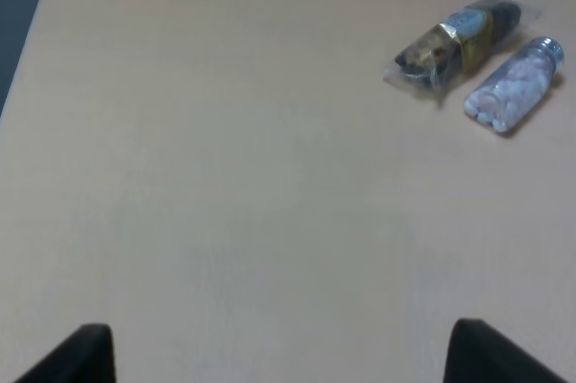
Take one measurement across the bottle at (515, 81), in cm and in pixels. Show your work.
True size ≈ 4.3 cm
Opposite edges: (500, 66), (537, 103)
Size in pixels = √((537 - 500)² + (103 - 66)²) = 52 px
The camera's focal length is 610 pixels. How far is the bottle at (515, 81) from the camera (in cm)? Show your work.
Distance from the camera = focal length × true size / size in pixels = 610 × 4.3 / 52 = 50.4 cm
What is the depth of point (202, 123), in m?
0.523
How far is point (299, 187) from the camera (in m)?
0.472
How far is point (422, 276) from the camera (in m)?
0.416
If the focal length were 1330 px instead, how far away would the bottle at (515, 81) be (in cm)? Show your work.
Distance from the camera = focal length × true size / size in pixels = 1330 × 4.3 / 52 = 110.0 cm
